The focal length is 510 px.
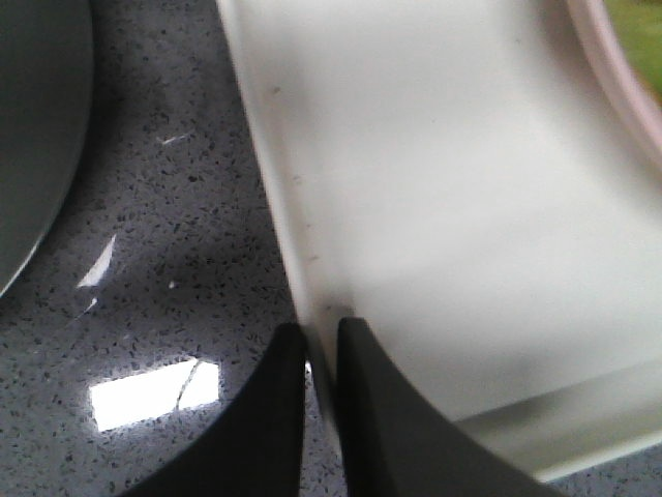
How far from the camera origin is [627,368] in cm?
14.0

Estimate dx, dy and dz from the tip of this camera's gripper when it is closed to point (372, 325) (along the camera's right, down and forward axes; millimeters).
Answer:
(15, -5, 14)

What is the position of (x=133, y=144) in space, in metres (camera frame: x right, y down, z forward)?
(-0.071, -0.033, 0.201)

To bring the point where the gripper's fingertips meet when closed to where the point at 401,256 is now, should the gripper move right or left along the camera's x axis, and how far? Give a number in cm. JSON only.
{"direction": "right", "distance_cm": 2.2}

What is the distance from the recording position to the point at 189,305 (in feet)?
0.657

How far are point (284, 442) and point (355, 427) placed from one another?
11 mm

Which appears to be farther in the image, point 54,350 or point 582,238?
point 54,350

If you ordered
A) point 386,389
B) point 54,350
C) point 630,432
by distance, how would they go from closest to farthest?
point 386,389, point 630,432, point 54,350

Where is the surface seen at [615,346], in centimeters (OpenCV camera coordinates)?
(8.1, 3.2, 14.0)

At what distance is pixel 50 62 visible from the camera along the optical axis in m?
0.173

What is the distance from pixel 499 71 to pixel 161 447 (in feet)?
0.579

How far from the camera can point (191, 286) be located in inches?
7.89

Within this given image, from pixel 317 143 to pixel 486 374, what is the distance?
76mm

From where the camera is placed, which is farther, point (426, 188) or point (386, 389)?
point (426, 188)

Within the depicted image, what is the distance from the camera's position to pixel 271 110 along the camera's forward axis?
0.137m

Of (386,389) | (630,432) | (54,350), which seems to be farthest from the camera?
(54,350)

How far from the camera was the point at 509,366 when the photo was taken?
0.137m

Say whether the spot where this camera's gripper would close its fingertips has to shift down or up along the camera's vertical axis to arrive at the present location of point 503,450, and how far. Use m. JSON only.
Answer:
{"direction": "down", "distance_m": 0.027}

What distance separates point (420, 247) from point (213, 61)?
4.70 inches

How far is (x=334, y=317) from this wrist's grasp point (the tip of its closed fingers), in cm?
1.5

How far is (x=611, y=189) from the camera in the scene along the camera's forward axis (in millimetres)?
143

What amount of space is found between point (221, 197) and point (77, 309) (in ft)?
0.226

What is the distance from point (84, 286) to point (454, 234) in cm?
14.1

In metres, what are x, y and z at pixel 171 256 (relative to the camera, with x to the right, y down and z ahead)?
(-0.056, 0.011, 0.200)

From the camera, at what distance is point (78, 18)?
0.173 metres

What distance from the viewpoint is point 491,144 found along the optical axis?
0.461 feet
